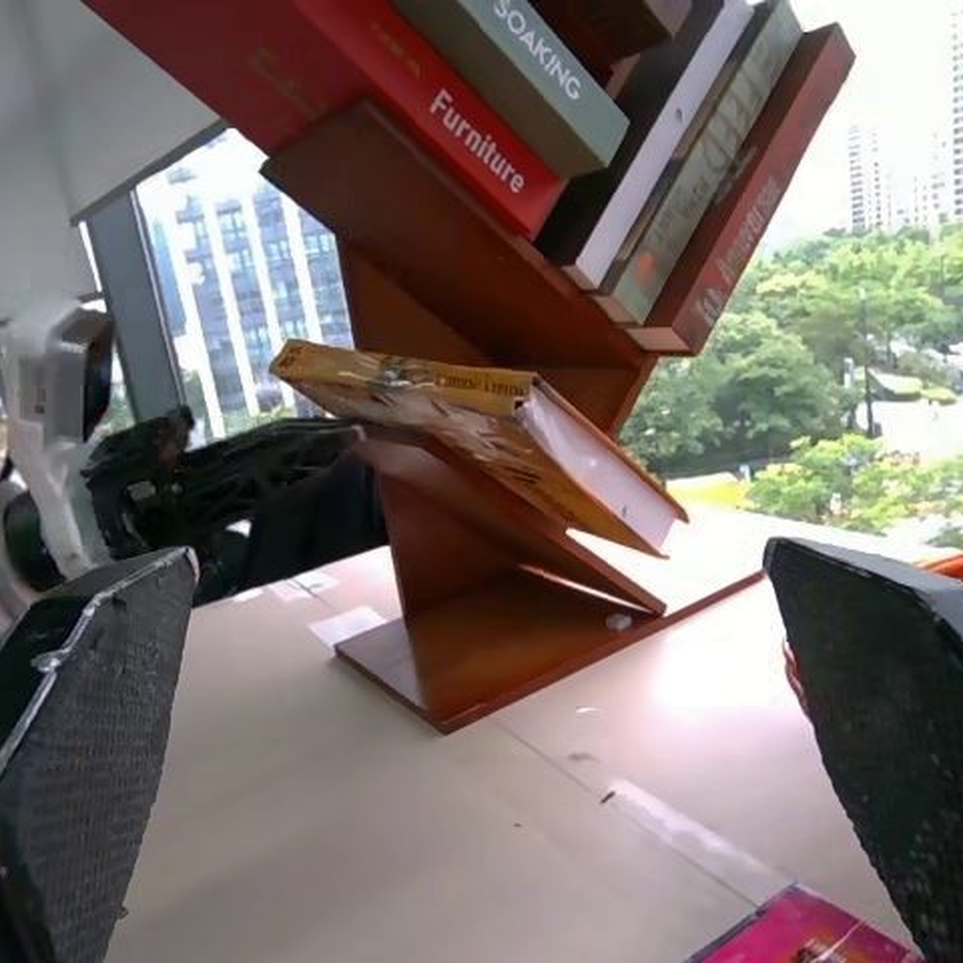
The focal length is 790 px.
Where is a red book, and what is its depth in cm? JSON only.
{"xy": [685, 315], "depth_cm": 45.4}
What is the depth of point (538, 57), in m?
0.359
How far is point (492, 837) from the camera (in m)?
0.376
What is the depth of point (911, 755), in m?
0.072
